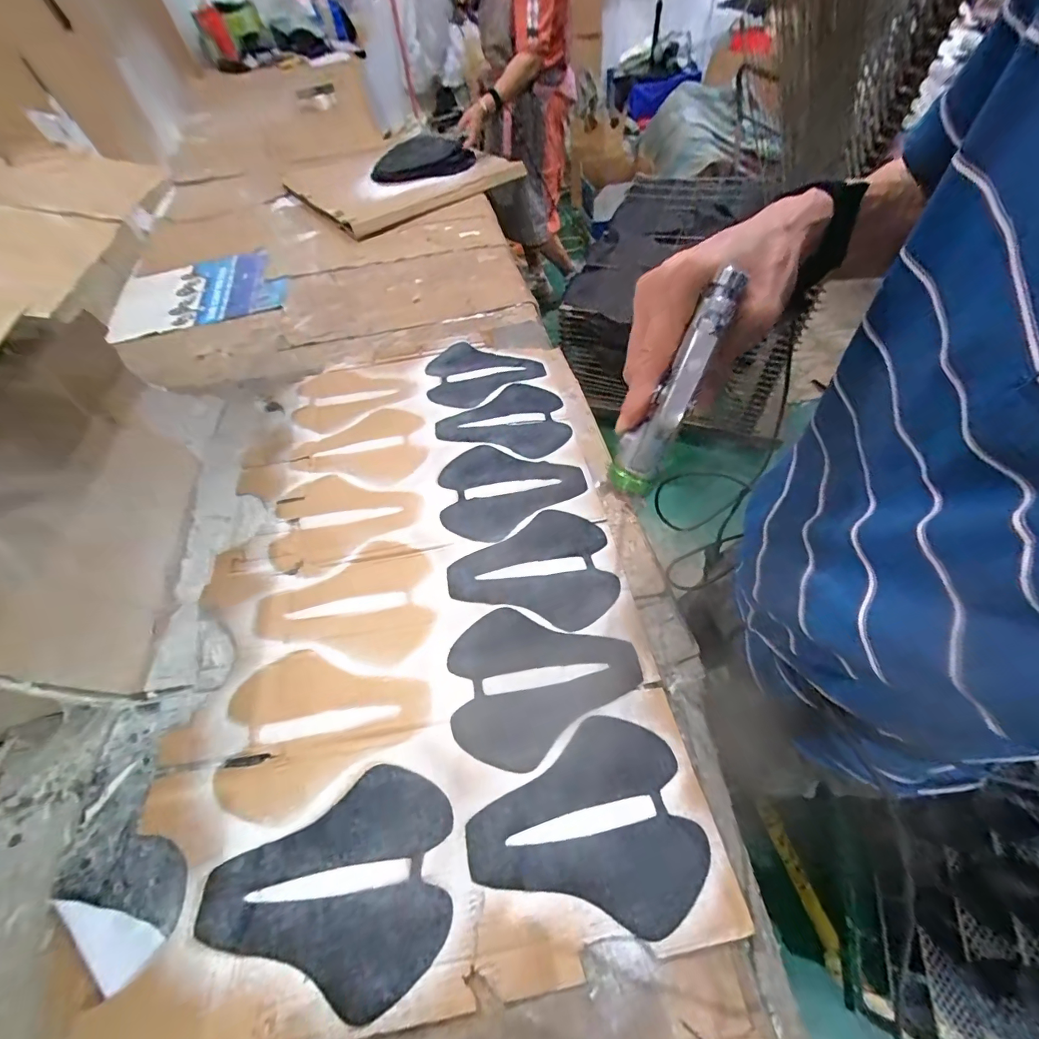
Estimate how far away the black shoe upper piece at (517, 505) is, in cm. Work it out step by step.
Edges: (453, 532), (572, 465)
True span ≈ 22.9 cm
Span in pixels = √((572 - 453)² + (532 - 465)²) = 137 px
Focal length ≈ 440 px
Distance = focal length · true span / span in pixels = 440 · 22.9 / 137 = 73.5 cm
